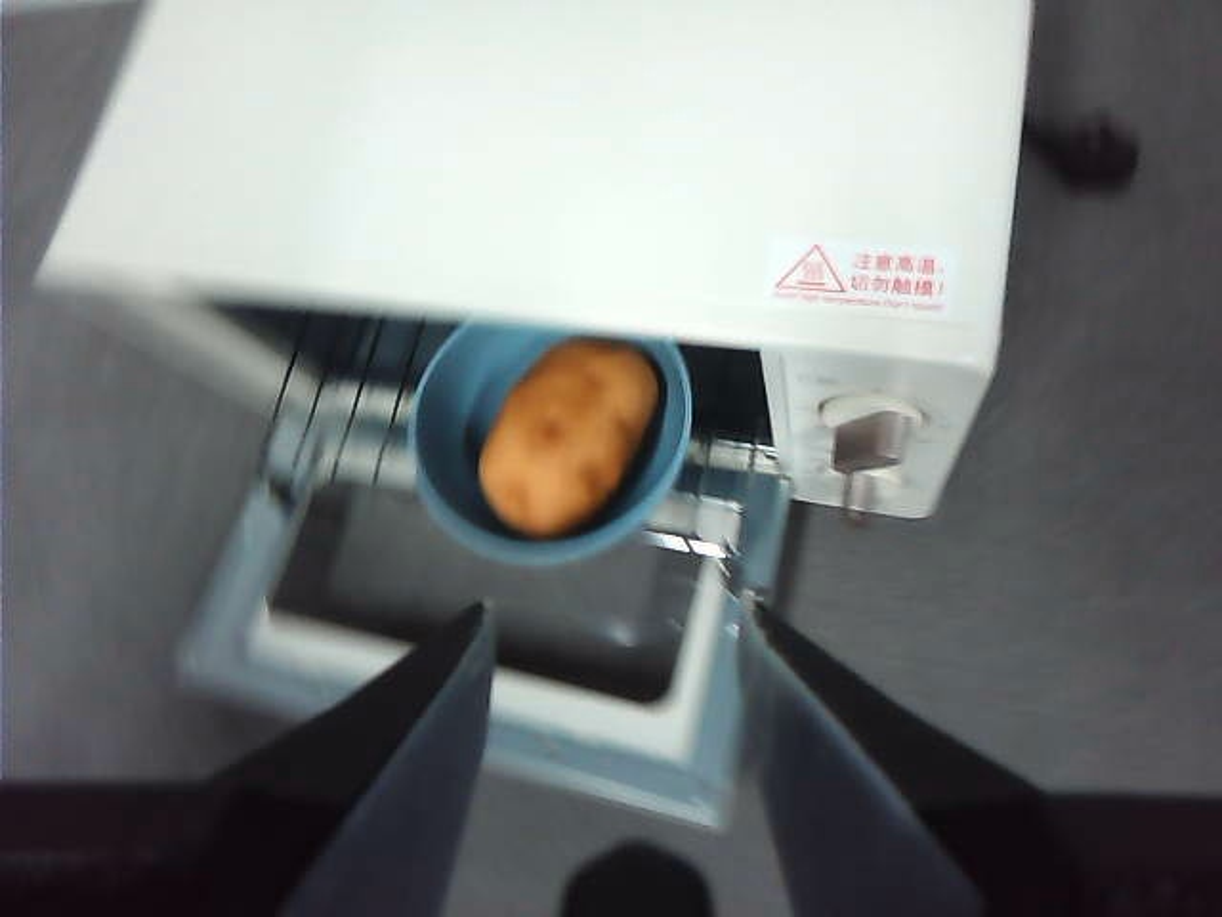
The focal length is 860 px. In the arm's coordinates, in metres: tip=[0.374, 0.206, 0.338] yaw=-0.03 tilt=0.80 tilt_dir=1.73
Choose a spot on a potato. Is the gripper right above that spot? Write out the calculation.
Potato: at (568, 434)
Where the gripper would land: (741, 767)
Offset right in the image ≈ -0.054 m
Offset up in the image ≈ 0.115 m
Image right, in the arm's axes = (cos(yaw), sin(yaw)) = (cos(-0.03), sin(-0.03)) = (1.000, -0.030)
Image up, in the arm's axes = (-sin(yaw), cos(yaw)) = (0.030, 1.000)
Move = offset right × image right + offset up × image up = -0.054 × (1.000, -0.030) + 0.115 × (0.030, 1.000) = (-0.051, 0.117) m
Goal = tip + move = (0.374, 0.206) + (-0.051, 0.117) = (0.323, 0.323) m
Length of the move = √((-0.051)² + 0.117²) = 0.128 m
Lined up (within 0.02 m)? 0.128 ≥ 0.02, so no
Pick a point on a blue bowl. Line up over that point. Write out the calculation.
Blue bowl: at (434, 467)
Where the gripper would land: (741, 767)
Offset right in the image ≈ -0.116 m
Offset up in the image ≈ 0.111 m
Image right, in the arm's axes = (cos(yaw), sin(yaw)) = (cos(-0.03), sin(-0.03)) = (1.000, -0.030)
Image up, in the arm's axes = (-sin(yaw), cos(yaw)) = (0.030, 1.000)
Move = offset right × image right + offset up × image up = -0.116 × (1.000, -0.030) + 0.111 × (0.030, 1.000) = (-0.113, 0.114) m
Goal = tip + move = (0.374, 0.206) + (-0.113, 0.114) = (0.261, 0.320) m
Length of the move = √((-0.113)² + 0.114²) = 0.161 m
Lined up before the move (within 0.02 m)? 0.161 ≥ 0.02, so no
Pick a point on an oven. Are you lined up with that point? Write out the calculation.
Oven: at (535, 153)
Where the gripper would land: (741, 767)
Offset right in the image ≈ -0.051 m
Offset up in the image ≈ 0.192 m
Image right, in the arm's axes = (cos(yaw), sin(yaw)) = (cos(-0.03), sin(-0.03)) = (1.000, -0.030)
Image up, in the arm's axes = (-sin(yaw), cos(yaw)) = (0.030, 1.000)
Move = offset right × image right + offset up × image up = -0.051 × (1.000, -0.030) + 0.192 × (0.030, 1.000) = (-0.045, 0.194) m
Goal = tip + move = (0.374, 0.206) + (-0.045, 0.194) = (0.329, 0.400) m
Length of the move = √((-0.045)² + 0.194²) = 0.199 m
Lined up (within 0.02 m)? 0.199 ≥ 0.02, so no
